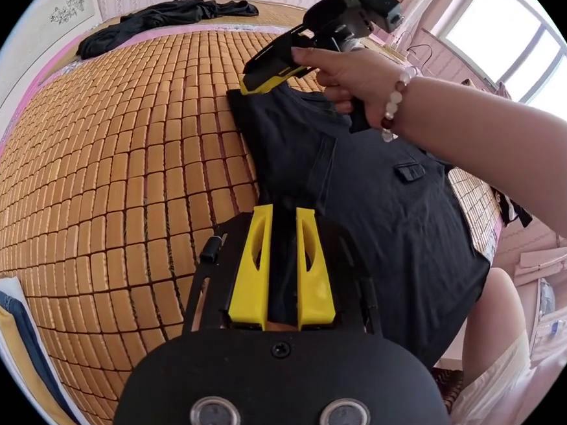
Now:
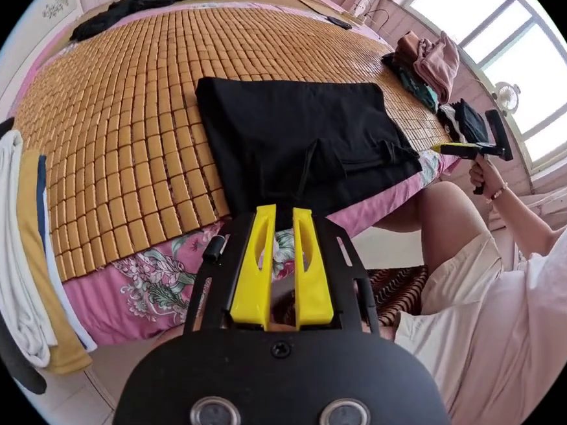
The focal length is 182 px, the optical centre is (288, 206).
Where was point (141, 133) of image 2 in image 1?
[150, 310]
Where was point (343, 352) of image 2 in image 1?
on the gripper
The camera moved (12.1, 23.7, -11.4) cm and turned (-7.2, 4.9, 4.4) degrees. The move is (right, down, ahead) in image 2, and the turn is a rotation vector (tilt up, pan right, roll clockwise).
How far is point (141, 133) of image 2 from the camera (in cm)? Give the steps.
In image 1: (150, 310)
Lens distortion: too large to triangulate
Depth by eye ~ 25.5 cm
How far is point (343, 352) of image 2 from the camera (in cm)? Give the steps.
In image 1: it moves with the camera, so can't triangulate
Depth by eye ~ 4.4 cm
